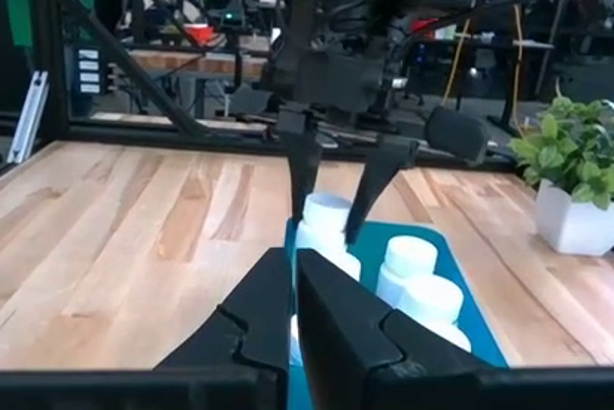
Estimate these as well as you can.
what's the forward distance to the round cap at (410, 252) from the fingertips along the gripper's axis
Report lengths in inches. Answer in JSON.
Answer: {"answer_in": 7.0}
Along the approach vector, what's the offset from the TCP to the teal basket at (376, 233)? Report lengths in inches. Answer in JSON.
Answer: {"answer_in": 12.7}
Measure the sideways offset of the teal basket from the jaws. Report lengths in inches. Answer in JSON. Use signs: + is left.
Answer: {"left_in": -3.9}
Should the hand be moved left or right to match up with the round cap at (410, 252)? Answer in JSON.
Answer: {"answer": "right"}
